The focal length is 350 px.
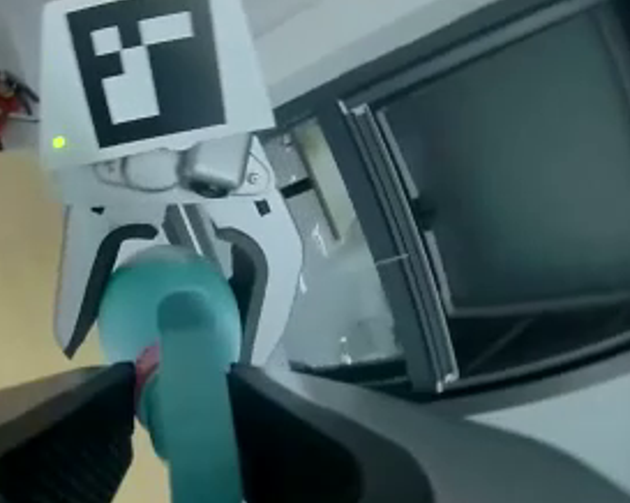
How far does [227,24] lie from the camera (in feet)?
0.336

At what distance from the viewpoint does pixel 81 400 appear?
0.222 ft

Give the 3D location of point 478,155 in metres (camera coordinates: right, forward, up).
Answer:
(0.521, 1.095, 0.278)

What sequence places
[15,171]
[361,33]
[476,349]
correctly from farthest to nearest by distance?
[476,349] > [361,33] > [15,171]

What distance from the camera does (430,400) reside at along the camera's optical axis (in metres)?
1.063

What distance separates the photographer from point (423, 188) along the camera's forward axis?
122.5 centimetres

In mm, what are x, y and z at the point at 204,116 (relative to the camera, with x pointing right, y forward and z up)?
(-38, 117, 50)

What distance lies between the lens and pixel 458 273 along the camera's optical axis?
50.82 inches

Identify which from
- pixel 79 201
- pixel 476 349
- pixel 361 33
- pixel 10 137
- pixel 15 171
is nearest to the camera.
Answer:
pixel 79 201

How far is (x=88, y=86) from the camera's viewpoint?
9.4 centimetres

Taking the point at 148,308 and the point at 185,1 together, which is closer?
the point at 185,1

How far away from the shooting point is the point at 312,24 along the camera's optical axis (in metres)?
0.555

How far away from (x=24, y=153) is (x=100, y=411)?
1.638ft

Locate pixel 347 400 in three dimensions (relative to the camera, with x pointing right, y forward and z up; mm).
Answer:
(9, 84, -35)

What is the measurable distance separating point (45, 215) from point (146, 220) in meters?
0.386

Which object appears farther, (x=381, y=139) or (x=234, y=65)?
(x=381, y=139)

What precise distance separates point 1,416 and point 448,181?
1258mm

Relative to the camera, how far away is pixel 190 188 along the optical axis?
0.480ft

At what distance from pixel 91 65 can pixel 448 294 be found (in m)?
1.386

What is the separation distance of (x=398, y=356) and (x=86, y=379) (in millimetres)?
1334

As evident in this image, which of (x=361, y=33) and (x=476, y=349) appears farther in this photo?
(x=476, y=349)

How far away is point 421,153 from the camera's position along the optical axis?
3.862 feet

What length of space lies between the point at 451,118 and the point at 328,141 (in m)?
0.459
